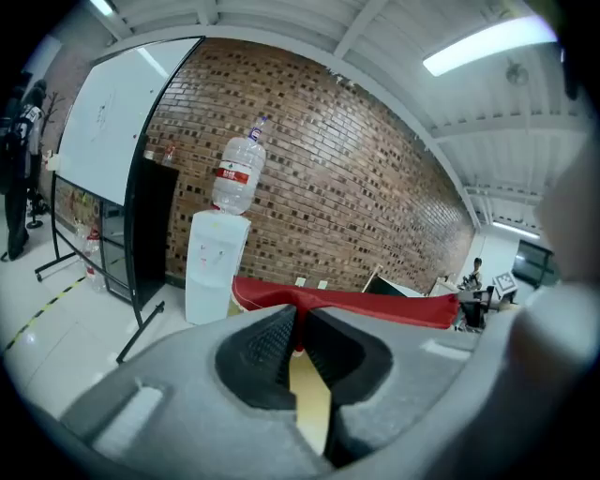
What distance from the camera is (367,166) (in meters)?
1.210

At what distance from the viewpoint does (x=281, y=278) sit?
1.311 metres

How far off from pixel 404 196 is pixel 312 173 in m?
1.158

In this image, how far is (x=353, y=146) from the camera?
112.8 cm

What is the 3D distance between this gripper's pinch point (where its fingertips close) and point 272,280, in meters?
1.267

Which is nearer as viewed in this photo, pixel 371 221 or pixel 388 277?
pixel 371 221

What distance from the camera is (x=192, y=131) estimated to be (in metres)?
0.796

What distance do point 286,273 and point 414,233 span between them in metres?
1.751

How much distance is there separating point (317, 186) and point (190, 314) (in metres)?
1.401

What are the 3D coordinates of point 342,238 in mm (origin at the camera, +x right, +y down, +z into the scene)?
(415, 19, 1349)

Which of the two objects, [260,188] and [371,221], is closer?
[260,188]

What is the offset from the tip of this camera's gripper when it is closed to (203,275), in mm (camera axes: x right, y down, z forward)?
(-584, 178, 631)

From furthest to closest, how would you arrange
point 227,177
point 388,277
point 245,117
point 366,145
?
point 388,277 > point 366,145 > point 245,117 > point 227,177

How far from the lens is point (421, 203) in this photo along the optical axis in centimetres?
151.7

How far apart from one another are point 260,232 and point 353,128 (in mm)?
1277

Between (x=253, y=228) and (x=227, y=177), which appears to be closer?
(x=227, y=177)

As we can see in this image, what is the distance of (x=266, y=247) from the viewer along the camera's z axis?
1.196 meters

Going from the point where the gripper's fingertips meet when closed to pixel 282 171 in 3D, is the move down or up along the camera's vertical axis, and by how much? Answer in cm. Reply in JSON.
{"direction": "up", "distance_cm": 57.3}

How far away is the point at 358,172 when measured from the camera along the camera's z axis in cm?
120.6

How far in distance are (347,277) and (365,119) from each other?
1664mm

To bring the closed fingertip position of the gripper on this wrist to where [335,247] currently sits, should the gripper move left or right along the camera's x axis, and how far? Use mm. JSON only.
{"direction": "right", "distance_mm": 334}

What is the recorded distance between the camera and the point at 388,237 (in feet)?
4.915

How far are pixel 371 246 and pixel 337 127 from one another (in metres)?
1.233

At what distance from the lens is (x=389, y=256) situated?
1585mm

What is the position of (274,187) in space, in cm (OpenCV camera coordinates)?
(-20.4, -38.6, 107.8)

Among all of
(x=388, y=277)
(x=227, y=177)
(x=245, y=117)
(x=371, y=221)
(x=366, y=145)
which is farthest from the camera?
(x=388, y=277)

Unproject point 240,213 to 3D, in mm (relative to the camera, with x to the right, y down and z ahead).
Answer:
(-380, -150, 859)
